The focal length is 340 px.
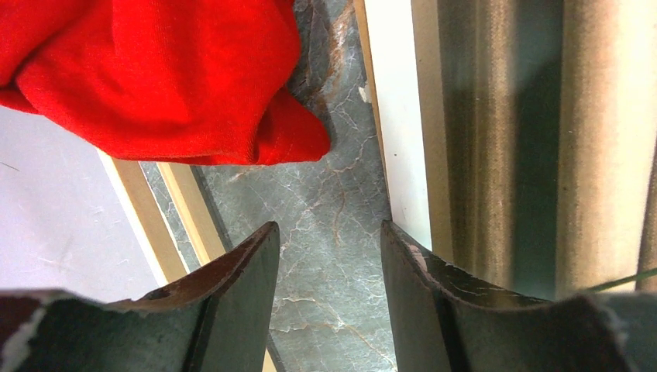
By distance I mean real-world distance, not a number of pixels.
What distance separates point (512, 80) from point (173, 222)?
19.5 centimetres

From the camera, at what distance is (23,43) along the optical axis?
0.135m

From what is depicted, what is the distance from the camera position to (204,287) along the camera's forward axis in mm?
78

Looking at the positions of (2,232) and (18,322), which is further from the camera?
(2,232)

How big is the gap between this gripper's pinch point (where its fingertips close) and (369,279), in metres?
0.038

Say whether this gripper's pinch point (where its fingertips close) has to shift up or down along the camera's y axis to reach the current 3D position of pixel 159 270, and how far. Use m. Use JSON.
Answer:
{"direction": "down", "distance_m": 0.027}

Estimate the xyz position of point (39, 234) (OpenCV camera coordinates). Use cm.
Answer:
(-21.7, 3.5, 24.4)

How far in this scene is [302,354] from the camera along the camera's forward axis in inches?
8.41

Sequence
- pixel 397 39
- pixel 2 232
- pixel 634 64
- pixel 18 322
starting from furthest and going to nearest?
pixel 2 232, pixel 397 39, pixel 634 64, pixel 18 322

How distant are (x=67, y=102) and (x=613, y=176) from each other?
7.97 inches

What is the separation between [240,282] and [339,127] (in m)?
0.086

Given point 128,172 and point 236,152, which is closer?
point 236,152

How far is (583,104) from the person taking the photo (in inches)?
3.94

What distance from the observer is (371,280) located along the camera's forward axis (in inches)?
6.55

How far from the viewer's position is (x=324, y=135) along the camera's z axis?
14.8 cm

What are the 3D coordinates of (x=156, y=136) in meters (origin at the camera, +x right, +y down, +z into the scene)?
(-0.065, -0.018, 0.121)

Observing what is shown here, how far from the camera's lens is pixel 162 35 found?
0.369 ft

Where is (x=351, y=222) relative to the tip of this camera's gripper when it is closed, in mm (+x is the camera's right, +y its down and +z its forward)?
(10, -1, 12)

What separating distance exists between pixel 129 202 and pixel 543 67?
190 mm

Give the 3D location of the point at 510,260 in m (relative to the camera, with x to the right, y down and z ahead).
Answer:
(0.066, 0.028, 0.125)

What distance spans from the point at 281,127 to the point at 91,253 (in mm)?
227

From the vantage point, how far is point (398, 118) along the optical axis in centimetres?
13.1

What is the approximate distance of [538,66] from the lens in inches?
4.05

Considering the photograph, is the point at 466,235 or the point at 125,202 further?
the point at 125,202

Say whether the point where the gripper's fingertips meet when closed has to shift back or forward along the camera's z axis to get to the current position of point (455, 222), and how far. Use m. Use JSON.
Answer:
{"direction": "back", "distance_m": 0.018}

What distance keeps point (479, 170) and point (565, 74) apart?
0.039 meters

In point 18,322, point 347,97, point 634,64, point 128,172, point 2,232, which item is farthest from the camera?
point 2,232
